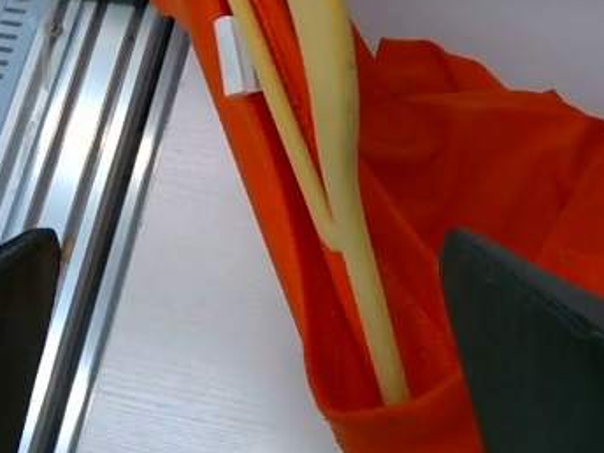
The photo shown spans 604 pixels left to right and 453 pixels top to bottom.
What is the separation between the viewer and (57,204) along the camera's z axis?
457 millimetres

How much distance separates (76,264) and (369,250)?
310 millimetres

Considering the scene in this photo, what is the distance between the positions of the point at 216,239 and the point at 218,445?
4.86 inches

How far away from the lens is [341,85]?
15.4 cm

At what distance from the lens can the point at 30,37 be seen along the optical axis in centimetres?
48.9

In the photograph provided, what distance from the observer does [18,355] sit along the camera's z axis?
124 mm

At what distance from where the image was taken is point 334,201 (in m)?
0.18

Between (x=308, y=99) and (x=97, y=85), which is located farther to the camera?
(x=97, y=85)

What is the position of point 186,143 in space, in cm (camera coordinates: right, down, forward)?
(-7.9, -5.7, 46.2)

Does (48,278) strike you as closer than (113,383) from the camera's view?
Yes

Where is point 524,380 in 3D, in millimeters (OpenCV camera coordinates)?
(34, 23, 110)

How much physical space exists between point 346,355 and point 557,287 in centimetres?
10.5

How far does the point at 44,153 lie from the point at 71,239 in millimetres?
66

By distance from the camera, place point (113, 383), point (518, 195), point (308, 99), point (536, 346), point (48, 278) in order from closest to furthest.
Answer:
point (536, 346), point (48, 278), point (308, 99), point (518, 195), point (113, 383)

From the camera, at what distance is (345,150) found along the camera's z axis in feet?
0.55

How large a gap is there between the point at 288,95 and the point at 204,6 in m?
0.06

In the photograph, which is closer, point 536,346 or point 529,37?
point 536,346

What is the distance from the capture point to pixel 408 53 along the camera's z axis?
0.44 meters

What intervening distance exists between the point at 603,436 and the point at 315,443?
1.128 ft

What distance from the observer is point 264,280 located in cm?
43.8

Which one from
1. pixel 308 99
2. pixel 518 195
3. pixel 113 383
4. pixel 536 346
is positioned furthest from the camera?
pixel 113 383

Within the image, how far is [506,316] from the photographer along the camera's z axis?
11.6 cm

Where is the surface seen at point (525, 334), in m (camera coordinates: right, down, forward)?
(0.034, 0.016, 0.109)
